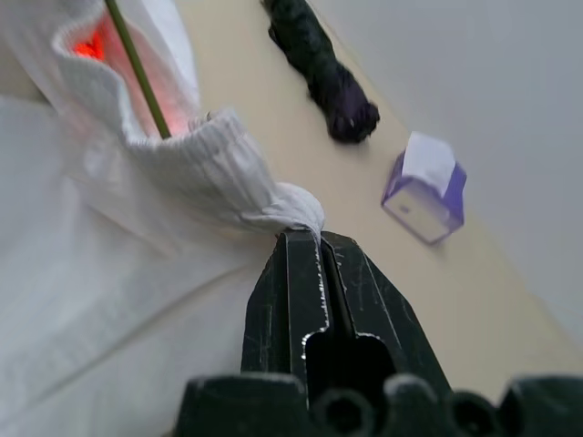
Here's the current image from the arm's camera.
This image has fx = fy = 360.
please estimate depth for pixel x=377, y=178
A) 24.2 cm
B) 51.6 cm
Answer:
B
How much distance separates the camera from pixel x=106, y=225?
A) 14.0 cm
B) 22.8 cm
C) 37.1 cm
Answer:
B
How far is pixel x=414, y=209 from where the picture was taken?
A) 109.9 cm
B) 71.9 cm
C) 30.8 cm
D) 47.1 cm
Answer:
D
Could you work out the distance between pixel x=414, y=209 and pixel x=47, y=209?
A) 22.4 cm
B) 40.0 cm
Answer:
B
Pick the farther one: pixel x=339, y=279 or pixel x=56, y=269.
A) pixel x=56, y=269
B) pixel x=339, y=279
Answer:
A
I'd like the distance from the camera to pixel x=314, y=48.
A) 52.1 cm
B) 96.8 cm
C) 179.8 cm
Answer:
A
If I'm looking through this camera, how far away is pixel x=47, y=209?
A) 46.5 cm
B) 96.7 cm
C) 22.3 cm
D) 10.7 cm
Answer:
C
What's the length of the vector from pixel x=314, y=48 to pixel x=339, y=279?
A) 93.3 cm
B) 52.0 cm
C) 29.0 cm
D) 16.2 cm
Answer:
B
